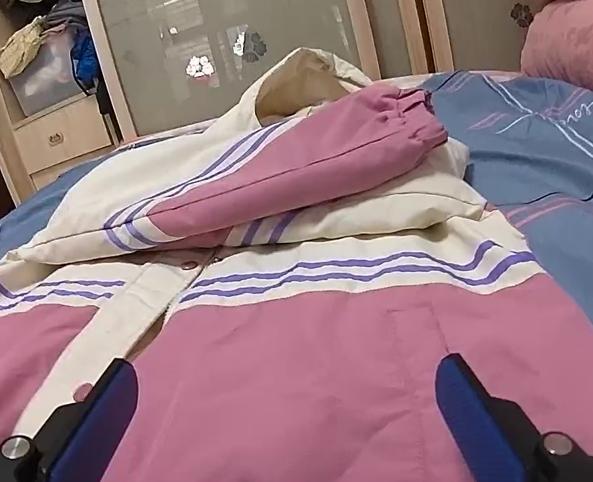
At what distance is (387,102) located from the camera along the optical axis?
13.68 inches

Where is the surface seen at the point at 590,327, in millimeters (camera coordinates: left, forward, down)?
(-147, 164, 42)

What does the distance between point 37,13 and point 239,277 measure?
1.660m

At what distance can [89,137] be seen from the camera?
1306 mm

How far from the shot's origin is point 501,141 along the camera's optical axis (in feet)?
1.561

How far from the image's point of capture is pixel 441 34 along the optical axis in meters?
1.038

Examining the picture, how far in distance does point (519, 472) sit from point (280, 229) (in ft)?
0.896

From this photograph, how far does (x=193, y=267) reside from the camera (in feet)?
1.142

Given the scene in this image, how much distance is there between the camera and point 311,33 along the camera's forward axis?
3.515 feet

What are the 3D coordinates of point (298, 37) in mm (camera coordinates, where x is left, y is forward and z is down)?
(-6, 1082, -584)

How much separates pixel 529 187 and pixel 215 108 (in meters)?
1.033

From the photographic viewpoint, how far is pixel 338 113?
0.373 m

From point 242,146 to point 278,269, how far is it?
0.186 meters

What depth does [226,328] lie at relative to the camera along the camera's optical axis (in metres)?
0.239

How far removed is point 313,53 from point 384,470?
64.7 centimetres

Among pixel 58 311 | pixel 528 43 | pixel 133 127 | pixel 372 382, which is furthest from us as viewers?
pixel 133 127

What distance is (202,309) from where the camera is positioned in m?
0.267

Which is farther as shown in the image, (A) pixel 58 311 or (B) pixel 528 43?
(B) pixel 528 43

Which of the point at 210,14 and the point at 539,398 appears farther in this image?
the point at 210,14

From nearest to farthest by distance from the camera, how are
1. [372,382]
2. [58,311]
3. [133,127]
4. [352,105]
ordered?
[372,382] → [58,311] → [352,105] → [133,127]

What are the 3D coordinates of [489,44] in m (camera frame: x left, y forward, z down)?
(-0.576, 1.034, -0.590)

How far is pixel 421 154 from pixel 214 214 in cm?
16.6

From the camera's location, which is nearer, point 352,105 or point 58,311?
point 58,311
